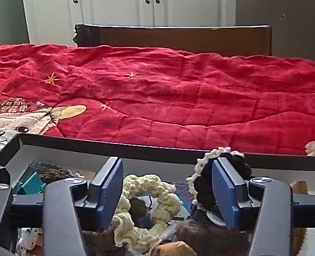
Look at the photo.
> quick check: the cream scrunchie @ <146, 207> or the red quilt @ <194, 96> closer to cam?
the cream scrunchie
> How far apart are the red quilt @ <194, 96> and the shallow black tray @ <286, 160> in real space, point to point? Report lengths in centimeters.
20.0 cm
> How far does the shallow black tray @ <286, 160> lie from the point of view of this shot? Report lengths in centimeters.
29.5 cm
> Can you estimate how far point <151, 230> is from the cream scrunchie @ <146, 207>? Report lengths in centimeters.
2.0 cm
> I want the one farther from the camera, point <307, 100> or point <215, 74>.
point <215, 74>
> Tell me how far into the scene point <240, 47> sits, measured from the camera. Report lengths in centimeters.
68.8 cm
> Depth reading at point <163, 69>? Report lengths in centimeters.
54.2 cm
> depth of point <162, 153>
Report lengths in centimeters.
31.9 cm
